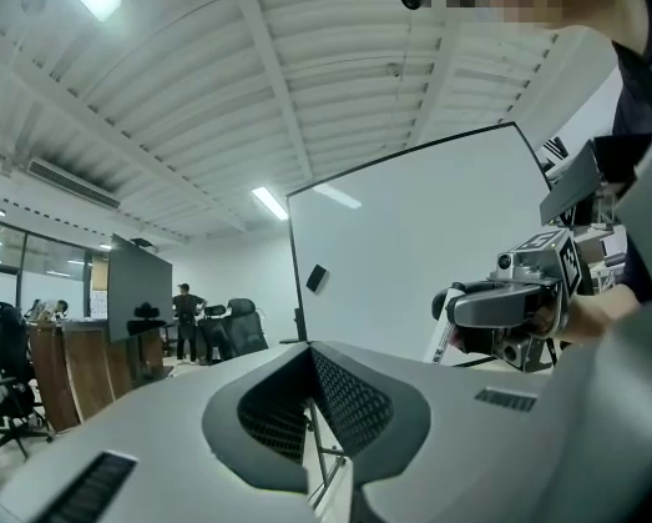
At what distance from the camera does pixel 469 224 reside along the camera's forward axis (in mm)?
621

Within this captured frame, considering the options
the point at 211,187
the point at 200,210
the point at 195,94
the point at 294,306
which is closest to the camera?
the point at 195,94

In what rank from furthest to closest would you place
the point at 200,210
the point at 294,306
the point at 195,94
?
the point at 294,306 → the point at 200,210 → the point at 195,94

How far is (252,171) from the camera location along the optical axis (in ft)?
7.92

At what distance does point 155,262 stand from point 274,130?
75.04 inches

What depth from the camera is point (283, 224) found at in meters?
4.15

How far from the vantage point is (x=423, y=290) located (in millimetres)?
678

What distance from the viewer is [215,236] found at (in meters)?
4.25

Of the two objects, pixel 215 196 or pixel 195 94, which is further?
pixel 215 196

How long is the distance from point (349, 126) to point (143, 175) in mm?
2843

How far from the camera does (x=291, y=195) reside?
3.070 feet

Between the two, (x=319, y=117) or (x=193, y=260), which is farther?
(x=193, y=260)

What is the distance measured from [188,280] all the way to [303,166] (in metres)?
4.10

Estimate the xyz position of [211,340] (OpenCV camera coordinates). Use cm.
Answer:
(-145.9, 104.8, 211.4)

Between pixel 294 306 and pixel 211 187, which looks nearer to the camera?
pixel 211 187

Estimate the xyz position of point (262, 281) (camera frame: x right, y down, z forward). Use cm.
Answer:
(-140.2, 45.6, 402.7)

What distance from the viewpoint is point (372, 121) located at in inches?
75.25

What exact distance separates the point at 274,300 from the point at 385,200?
365.1 cm

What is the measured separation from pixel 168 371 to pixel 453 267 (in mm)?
2169

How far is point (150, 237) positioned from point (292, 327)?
3973 mm

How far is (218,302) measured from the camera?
158.41 inches

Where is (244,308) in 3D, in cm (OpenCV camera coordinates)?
(-79.6, 48.2, 175.4)

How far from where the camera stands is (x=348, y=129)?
198.8 cm
